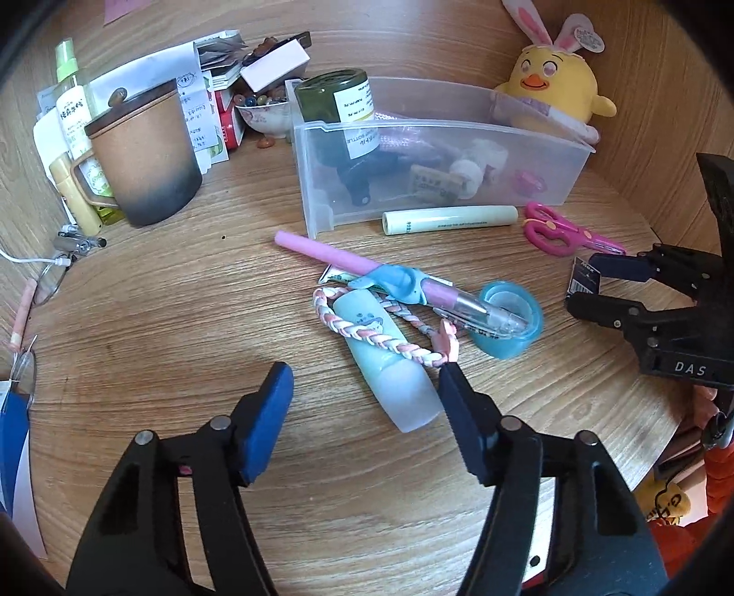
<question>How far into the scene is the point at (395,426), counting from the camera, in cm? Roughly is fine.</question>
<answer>11 centimeters</answer>
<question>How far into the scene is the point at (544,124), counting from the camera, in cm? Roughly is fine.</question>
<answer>21 centimeters</answer>
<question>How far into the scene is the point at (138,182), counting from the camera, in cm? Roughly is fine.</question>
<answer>15 centimeters</answer>
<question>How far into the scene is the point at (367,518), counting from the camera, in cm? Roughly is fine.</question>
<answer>9 centimeters</answer>
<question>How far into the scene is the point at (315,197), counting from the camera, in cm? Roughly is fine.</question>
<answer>16 centimeters</answer>
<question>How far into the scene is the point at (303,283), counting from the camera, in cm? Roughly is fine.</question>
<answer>16 centimeters</answer>
